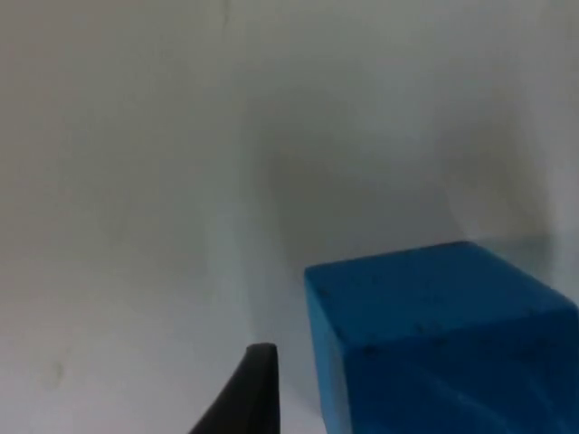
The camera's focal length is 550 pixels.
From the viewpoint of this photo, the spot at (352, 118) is 0.150 meters away.
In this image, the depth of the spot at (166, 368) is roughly 0.156 meters.
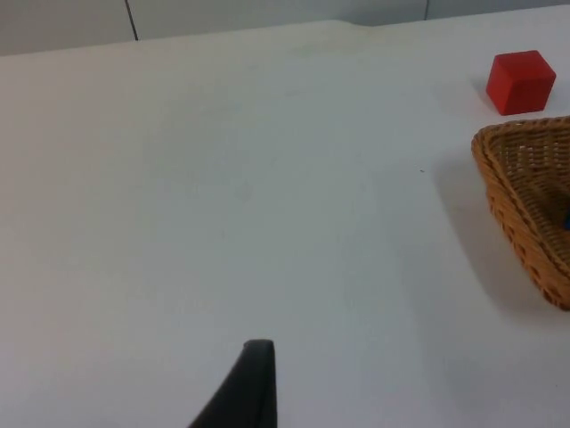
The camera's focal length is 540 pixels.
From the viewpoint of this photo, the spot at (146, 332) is 0.447 meters away.
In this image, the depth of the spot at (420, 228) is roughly 0.510 meters.
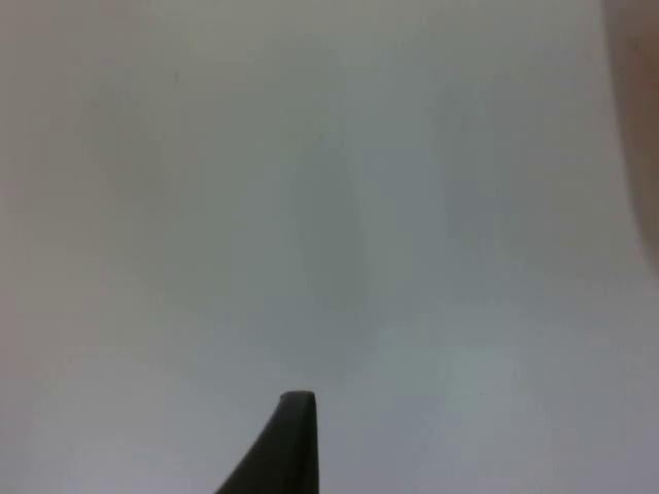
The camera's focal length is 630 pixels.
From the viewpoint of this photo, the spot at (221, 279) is 0.304 meters away.
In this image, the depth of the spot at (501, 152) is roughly 0.316 meters.
